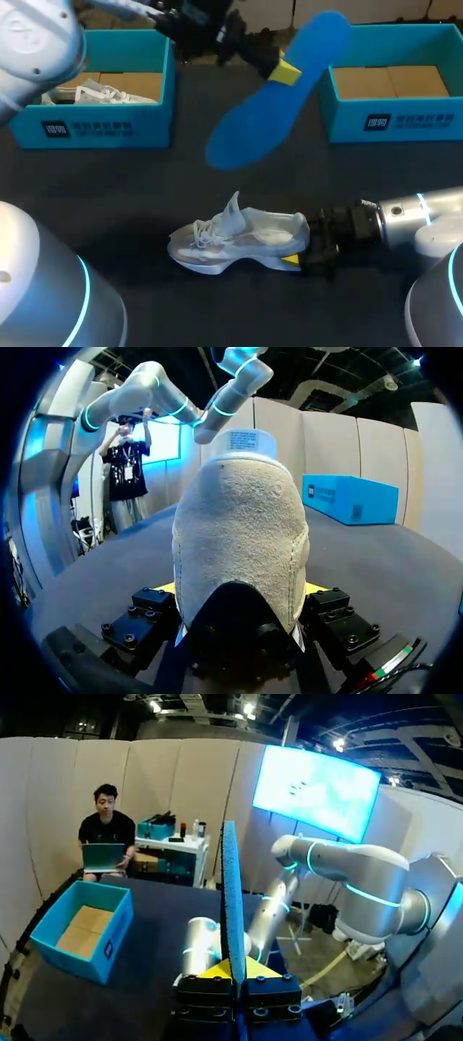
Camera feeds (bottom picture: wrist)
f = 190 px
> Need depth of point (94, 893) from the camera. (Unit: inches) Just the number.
26.2
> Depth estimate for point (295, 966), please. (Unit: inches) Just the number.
60.6
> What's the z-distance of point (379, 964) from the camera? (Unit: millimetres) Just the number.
1555
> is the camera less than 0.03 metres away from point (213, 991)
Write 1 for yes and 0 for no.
0
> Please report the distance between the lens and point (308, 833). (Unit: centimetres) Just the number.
186.9
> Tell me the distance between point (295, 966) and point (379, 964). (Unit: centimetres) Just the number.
128.4
